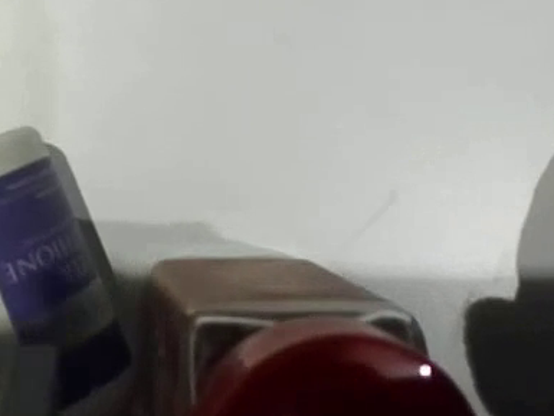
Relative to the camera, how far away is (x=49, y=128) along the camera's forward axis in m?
0.249

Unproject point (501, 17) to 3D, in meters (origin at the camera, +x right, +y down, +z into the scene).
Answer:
(0.053, -0.046, 0.269)

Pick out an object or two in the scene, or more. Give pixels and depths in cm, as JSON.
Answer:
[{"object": "purple label", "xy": [36, 251], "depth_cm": 20.9}]

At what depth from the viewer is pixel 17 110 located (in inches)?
9.73

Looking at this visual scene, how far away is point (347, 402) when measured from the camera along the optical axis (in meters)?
0.158

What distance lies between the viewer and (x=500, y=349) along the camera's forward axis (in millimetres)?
275

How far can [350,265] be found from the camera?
266mm

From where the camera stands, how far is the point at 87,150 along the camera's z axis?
0.251 metres

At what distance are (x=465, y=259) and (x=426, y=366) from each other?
11.3 centimetres

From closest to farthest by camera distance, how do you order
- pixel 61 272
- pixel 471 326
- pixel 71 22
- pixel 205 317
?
pixel 205 317
pixel 61 272
pixel 71 22
pixel 471 326

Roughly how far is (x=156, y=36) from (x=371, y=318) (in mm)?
104

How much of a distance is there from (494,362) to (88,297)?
0.367 ft

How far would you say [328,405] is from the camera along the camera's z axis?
0.518 feet

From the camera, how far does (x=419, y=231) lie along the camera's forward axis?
0.882 ft

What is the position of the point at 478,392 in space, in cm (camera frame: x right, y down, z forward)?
(5.0, 4.7, 27.5)

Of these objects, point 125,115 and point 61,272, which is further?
point 125,115

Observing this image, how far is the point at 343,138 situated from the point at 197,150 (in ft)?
0.117

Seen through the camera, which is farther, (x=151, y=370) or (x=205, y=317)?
(x=151, y=370)
